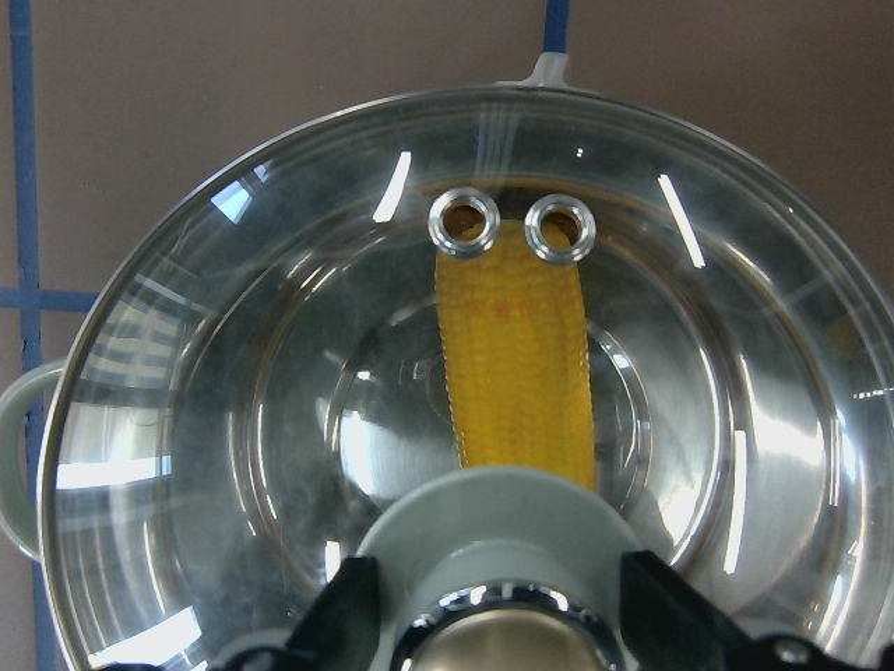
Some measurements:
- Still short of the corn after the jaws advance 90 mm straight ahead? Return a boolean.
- false
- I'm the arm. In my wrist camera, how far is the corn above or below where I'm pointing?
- up 63 mm
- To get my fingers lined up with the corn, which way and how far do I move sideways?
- right 7 mm
